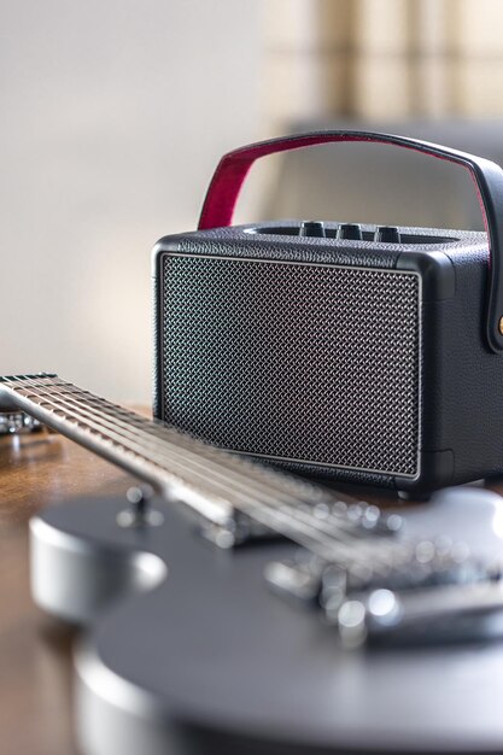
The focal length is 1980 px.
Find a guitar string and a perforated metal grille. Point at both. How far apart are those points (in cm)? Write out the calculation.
Guitar string: pixel (241, 483), depth: about 119.5 cm
Perforated metal grille: pixel (293, 361), depth: about 147.3 cm
Gap in the image plane: about 8.5 cm
Depth gap = 147.3 - 119.5 = 27.8 cm
Distance = sqrt(gap in the image plane^2 + depth gap^2) = sqrt(8.5^2 + 27.8^2) = 29.1 cm
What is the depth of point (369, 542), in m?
1.072
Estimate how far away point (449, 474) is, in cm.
141.6
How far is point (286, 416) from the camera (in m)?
1.486
